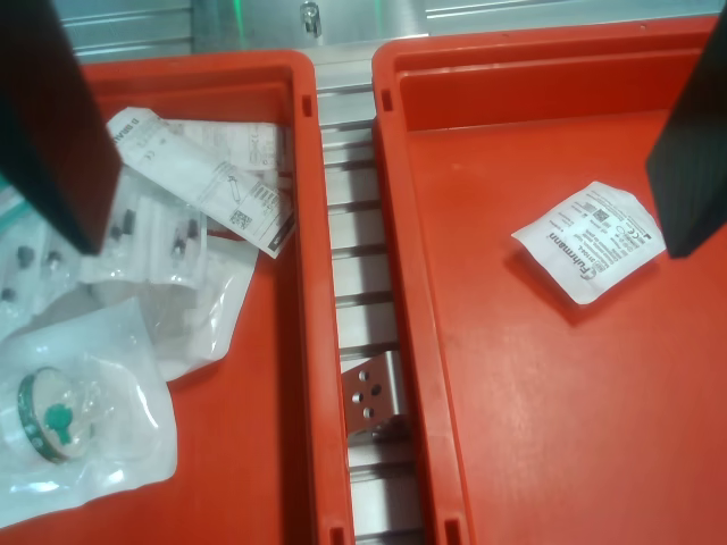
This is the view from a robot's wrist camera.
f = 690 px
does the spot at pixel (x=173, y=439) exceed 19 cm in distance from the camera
Yep.
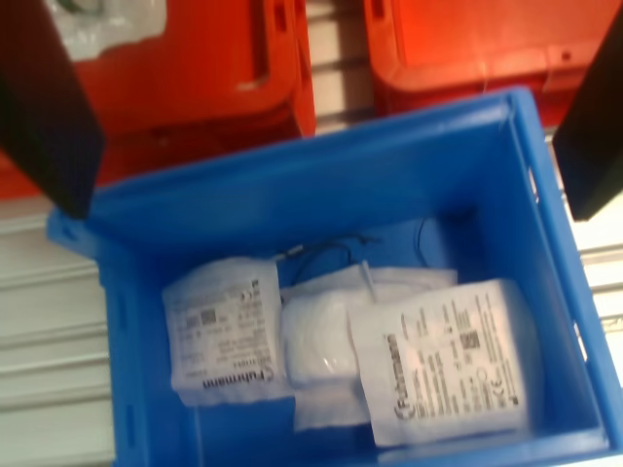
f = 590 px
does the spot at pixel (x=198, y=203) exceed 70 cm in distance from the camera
Nope.
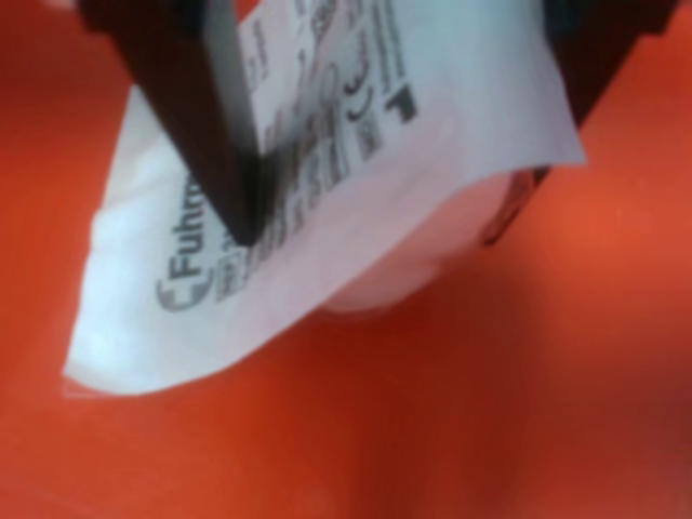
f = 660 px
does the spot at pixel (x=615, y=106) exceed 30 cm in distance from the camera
Nope.
